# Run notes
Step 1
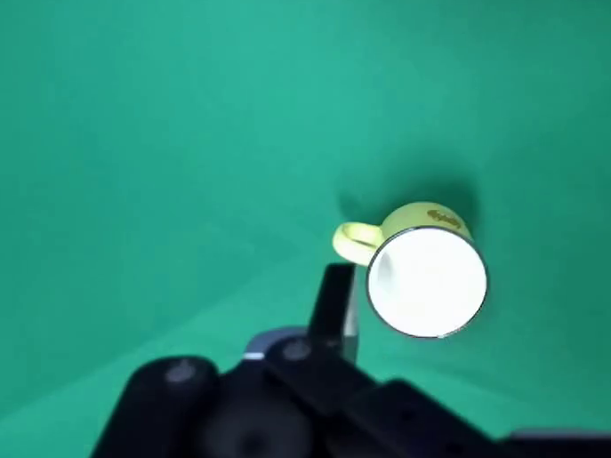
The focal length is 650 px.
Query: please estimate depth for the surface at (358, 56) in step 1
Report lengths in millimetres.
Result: About 529mm
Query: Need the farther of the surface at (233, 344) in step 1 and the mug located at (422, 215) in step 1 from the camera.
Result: The surface at (233, 344) in step 1
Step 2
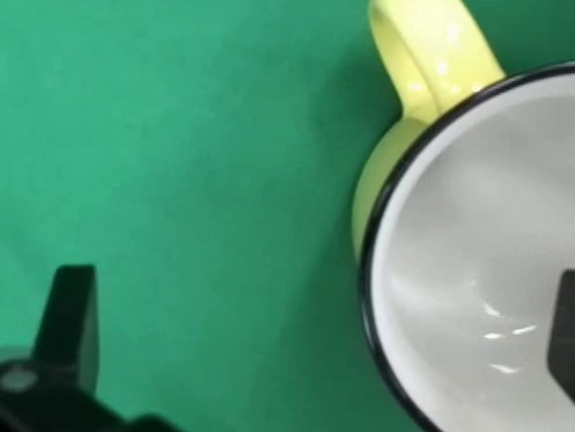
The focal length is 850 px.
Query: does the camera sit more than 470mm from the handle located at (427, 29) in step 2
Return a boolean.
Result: False
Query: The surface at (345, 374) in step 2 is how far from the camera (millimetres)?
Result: About 292mm
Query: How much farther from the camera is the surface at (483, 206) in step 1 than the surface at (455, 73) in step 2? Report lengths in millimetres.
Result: 356mm
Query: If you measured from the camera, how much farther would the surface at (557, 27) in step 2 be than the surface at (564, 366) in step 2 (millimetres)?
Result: About 109mm
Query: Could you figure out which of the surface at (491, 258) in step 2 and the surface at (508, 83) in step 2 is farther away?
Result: The surface at (491, 258) in step 2
